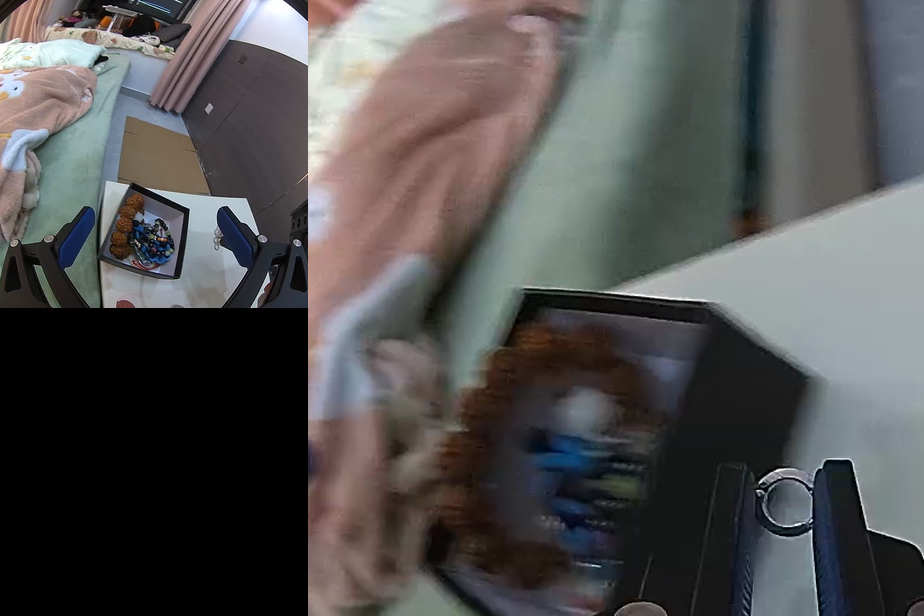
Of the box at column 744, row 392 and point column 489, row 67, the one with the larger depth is point column 489, row 67.
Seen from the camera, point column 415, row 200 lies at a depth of 477 mm.
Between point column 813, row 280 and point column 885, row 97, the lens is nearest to point column 813, row 280.
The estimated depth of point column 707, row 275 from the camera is 285 mm.
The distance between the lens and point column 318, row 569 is 359 mm.
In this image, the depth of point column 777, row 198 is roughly 536 mm.
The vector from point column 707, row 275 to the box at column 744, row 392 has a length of 96 mm.
